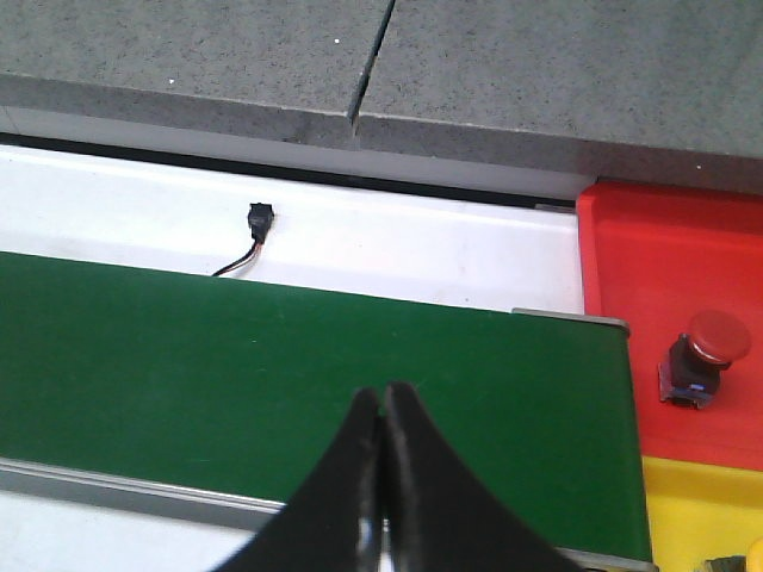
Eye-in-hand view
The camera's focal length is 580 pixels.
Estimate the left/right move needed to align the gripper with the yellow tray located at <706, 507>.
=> 8.1 inches to the right.
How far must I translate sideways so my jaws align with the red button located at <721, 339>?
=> 8.5 inches to the right.
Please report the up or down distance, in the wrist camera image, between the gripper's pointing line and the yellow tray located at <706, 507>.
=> 7.9 inches down.
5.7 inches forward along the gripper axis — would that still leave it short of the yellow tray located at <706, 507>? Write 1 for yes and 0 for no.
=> 1
